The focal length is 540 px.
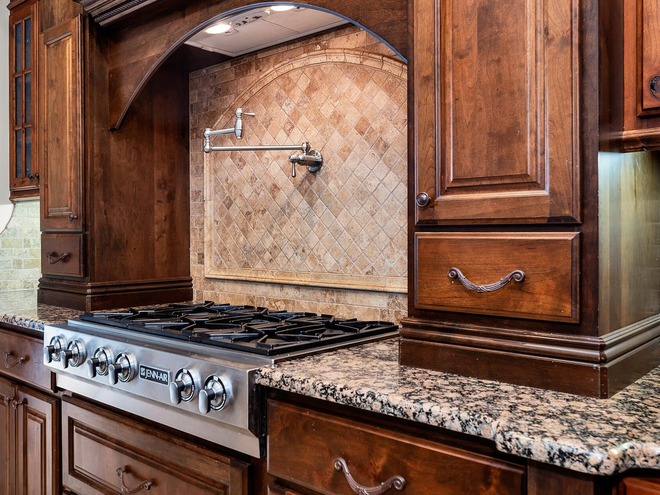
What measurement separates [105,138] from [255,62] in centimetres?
74

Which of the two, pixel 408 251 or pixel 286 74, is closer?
pixel 408 251

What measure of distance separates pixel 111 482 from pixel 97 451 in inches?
4.7

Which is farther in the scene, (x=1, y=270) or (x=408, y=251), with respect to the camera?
(x=1, y=270)

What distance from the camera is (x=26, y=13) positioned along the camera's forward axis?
2957 mm

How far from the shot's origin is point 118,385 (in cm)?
163

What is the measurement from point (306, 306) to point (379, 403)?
1.11 meters

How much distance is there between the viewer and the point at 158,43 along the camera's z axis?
2.14 metres

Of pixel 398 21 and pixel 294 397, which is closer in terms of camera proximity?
pixel 294 397

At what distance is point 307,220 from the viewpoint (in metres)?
2.13

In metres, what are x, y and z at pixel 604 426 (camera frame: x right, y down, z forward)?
(0.44, 0.29, 0.88)

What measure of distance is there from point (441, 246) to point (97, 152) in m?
1.72

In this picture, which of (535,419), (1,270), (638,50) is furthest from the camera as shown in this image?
(1,270)

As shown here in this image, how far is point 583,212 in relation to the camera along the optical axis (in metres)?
1.03

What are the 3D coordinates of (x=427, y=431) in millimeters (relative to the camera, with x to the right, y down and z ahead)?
(182, 344, 1011)

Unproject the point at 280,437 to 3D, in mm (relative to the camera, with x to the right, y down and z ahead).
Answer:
(-116, 440, 1242)

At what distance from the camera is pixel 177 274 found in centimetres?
258

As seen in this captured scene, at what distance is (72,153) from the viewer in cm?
230

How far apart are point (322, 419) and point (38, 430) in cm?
144

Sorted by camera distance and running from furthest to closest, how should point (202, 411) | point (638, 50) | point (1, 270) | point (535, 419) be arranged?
point (1, 270), point (202, 411), point (638, 50), point (535, 419)

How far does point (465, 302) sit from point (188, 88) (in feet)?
6.50

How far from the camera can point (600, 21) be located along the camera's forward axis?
1014 mm

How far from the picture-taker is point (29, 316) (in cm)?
210
